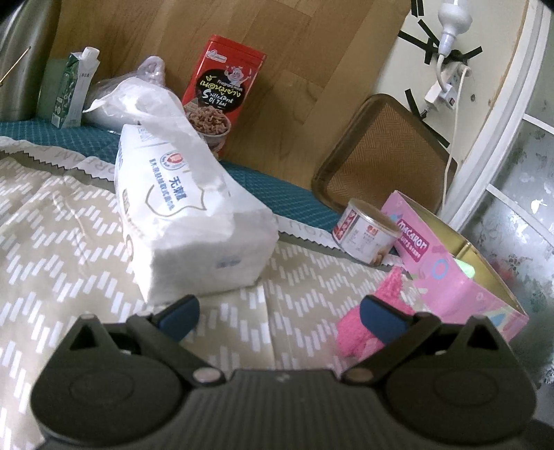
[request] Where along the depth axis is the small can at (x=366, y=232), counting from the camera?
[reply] 30.0 centimetres.
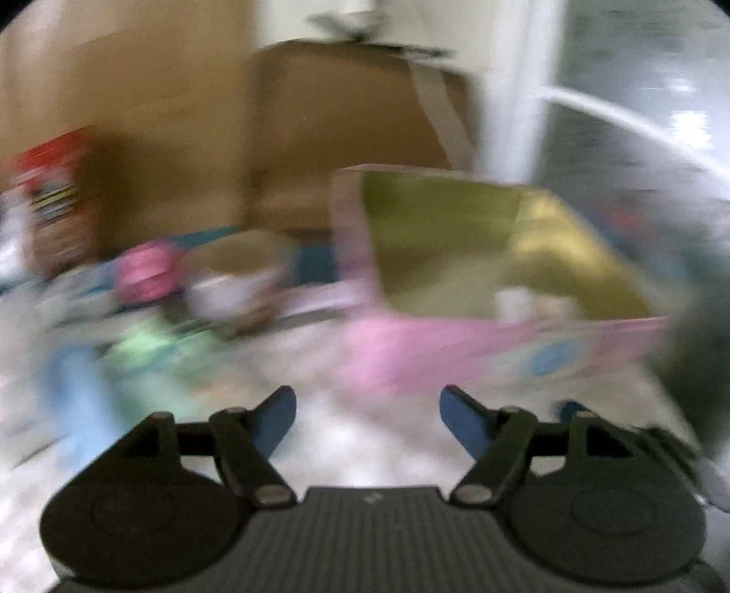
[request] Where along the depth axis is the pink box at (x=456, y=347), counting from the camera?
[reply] 21.1 centimetres.
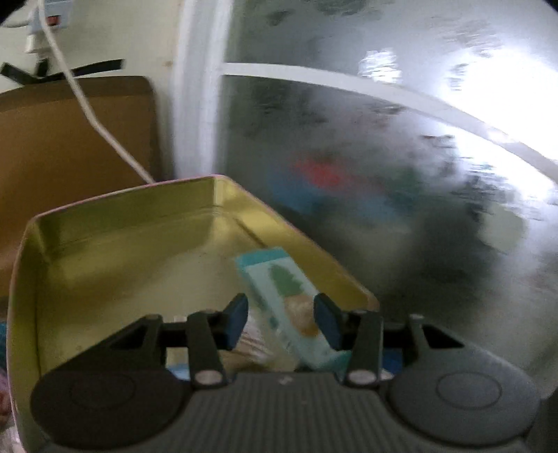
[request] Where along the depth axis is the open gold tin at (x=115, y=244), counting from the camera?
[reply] 30.8 centimetres.
